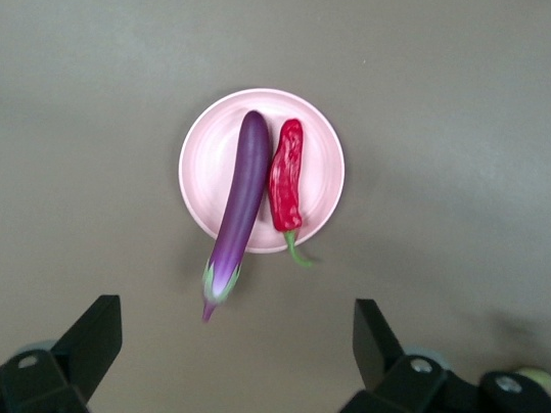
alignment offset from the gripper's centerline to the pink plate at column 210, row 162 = left 5.6 cm; up 4.5 cm
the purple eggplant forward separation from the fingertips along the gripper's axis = 29.1 cm
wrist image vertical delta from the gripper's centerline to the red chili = up 2.9 cm
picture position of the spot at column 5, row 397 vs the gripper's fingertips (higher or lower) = lower
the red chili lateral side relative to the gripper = right
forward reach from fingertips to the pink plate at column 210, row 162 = 33.7 cm
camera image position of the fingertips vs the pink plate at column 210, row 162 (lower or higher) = lower
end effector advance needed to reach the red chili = 30.5 cm
